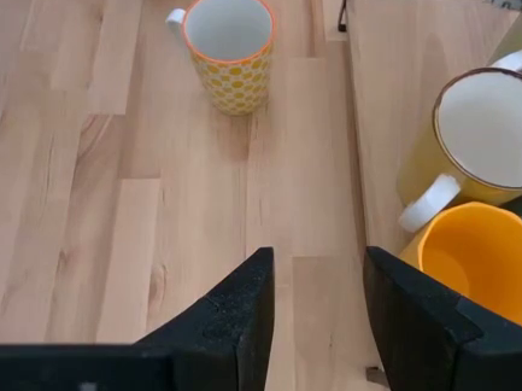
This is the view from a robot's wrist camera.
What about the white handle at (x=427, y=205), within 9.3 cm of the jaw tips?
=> no
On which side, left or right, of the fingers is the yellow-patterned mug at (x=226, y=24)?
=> left
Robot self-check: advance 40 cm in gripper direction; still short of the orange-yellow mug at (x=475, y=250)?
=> no
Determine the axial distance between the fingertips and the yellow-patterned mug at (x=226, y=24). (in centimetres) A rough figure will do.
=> 33 cm
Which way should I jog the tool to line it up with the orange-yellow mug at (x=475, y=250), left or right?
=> right
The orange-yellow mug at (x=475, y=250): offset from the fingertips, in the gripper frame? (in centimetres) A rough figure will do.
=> right: 14 cm, down: 10 cm, forward: 18 cm
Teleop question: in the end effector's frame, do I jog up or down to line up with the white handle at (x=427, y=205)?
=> down
